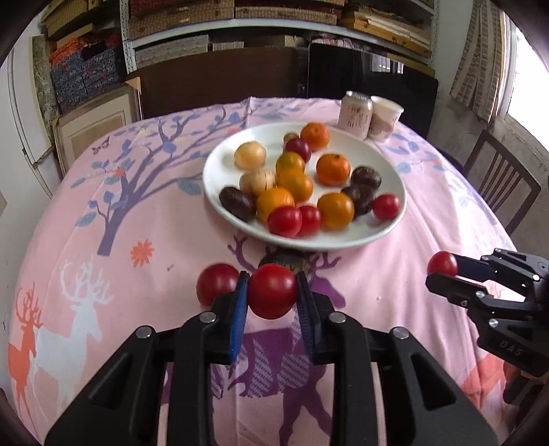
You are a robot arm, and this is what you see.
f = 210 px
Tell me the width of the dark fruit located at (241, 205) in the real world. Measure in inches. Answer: 0.9 in
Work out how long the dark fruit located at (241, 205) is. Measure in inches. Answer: 1.5 in
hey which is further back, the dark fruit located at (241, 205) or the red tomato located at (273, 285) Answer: the dark fruit
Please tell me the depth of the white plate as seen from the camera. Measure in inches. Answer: 10.0 in
